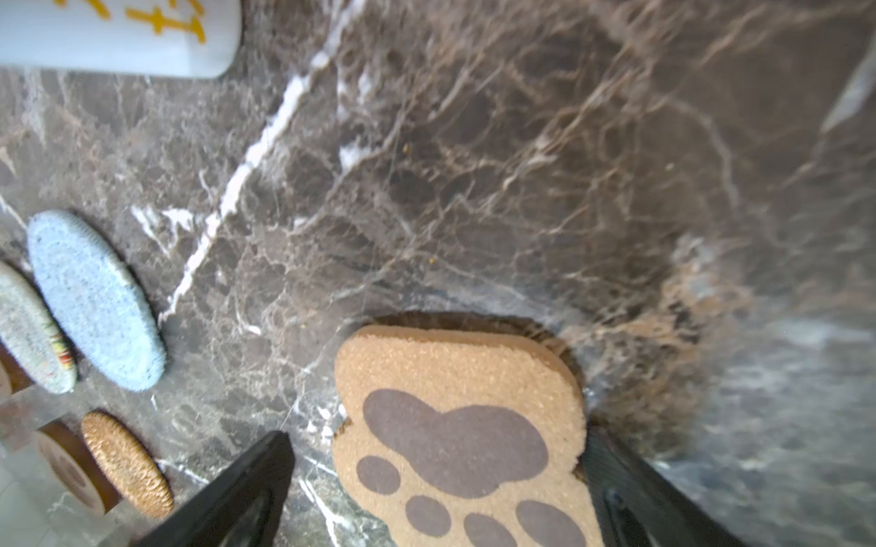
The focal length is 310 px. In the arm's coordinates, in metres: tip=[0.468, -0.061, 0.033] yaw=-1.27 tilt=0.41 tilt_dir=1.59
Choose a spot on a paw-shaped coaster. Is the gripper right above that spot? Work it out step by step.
Paw-shaped coaster: pixel (457, 447)
Where the gripper would land: (446, 421)
Error right in the image ≈ 0.004 m
Error up in the image ≈ -0.010 m
Image right, in the arm's axes = (cos(yaw), sin(yaw)) = (cos(-1.27), sin(-1.27)) = (0.296, -0.955)
Image up, in the arm's axes = (-sin(yaw), cos(yaw)) = (0.955, 0.296)
Move = error right · image right + error up · image up = 0.004 · (0.296, -0.955) + (-0.010) · (0.955, 0.296) = (-0.008, -0.007) m
New position = tip + move = (0.468, -0.061) + (-0.008, -0.007) = (0.460, -0.068) m
Length of the move = √((-0.008)² + (-0.007)²) = 0.011 m
Lined up (within 0.02 m)? 0.011 < 0.02, so yes
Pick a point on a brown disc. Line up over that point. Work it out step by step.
Brown disc: pixel (123, 458)
Where the gripper would land: (446, 421)
Error right in the image ≈ -0.287 m
Error up in the image ≈ -0.146 m
Image right, in the arm's axes = (cos(yaw), sin(yaw)) = (cos(-1.27), sin(-1.27)) = (0.296, -0.955)
Image up, in the arm's axes = (-sin(yaw), cos(yaw)) = (0.955, 0.296)
Move = error right · image right + error up · image up = -0.287 · (0.296, -0.955) + (-0.146) · (0.955, 0.296) = (-0.224, 0.231) m
New position = tip + move = (0.468, -0.061) + (-0.224, 0.231) = (0.244, 0.170) m
Length of the move = √((-0.224)² + 0.231²) = 0.322 m
Lined up to begin with (within 0.02 m)? 0.322 ≥ 0.02, so no
